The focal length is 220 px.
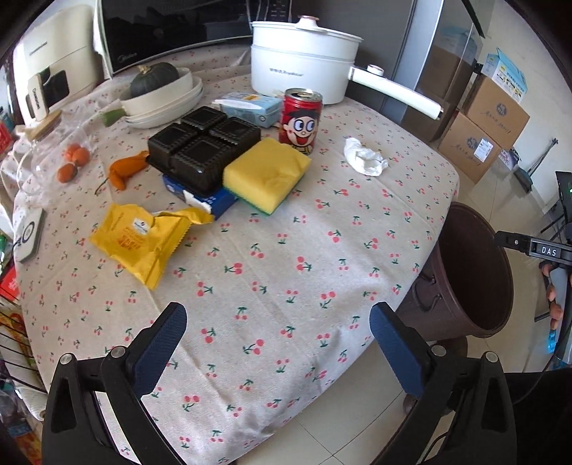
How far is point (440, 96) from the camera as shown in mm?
537

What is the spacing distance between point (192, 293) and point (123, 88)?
1.597ft

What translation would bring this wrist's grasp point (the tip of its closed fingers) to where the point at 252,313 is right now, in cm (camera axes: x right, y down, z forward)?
(-2.4, 2.9, 5.4)

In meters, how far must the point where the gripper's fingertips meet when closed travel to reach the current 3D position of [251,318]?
0.066

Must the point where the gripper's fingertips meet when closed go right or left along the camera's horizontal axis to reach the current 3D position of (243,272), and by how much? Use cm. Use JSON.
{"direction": "left", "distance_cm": 3.3}

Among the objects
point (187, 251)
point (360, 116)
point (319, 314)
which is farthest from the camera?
point (360, 116)

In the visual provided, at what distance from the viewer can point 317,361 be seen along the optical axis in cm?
16.2

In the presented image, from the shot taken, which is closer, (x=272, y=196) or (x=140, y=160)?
(x=272, y=196)

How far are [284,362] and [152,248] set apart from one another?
157 millimetres

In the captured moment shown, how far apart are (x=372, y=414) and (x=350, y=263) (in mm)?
446

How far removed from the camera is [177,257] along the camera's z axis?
0.206 m

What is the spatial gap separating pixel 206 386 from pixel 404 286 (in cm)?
21.0

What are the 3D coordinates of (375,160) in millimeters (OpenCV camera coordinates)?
(136, -114, 275)

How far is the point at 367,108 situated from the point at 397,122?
5.34 inches

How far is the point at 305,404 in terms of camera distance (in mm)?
177

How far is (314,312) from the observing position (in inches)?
7.36

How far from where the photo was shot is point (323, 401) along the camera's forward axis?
381 mm

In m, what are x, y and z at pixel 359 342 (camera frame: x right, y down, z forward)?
(0.075, 0.095, 0.181)

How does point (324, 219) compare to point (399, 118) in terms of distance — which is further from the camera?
point (399, 118)

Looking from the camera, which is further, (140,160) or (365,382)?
(365,382)

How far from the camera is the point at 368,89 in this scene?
0.490 meters

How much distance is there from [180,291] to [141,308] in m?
0.046

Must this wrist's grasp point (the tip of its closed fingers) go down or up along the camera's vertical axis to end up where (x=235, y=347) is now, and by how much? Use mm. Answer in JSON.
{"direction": "down", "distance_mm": 55}

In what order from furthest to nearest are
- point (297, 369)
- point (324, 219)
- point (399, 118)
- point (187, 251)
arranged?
point (399, 118) > point (324, 219) > point (187, 251) > point (297, 369)

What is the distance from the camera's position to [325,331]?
0.173m

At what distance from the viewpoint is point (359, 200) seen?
0.253 m

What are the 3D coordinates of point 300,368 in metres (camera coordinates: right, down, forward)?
(0.017, 0.104, 0.157)
